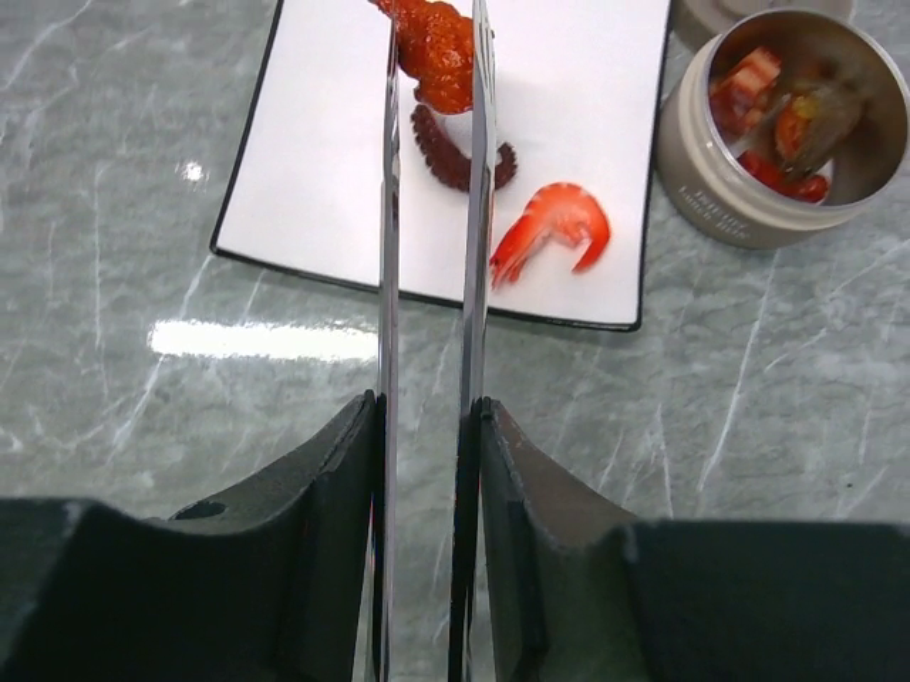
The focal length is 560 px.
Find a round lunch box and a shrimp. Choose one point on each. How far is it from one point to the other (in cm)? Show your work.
Round lunch box: at (704, 186), depth ≈ 27.7 cm
Shrimp: at (553, 226), depth ≈ 28.5 cm
Offset in the image plane ≈ 7.7 cm
Depth offset = 28.5 - 27.7 = 0.8 cm
Total distance = √(offset in the image plane² + depth offset²) = √(7.7² + 0.8²) = 7.7 cm
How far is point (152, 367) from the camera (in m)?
0.276
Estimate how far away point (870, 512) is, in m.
0.295
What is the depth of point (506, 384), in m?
0.290
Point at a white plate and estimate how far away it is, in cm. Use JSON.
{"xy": [320, 158], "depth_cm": 28.7}
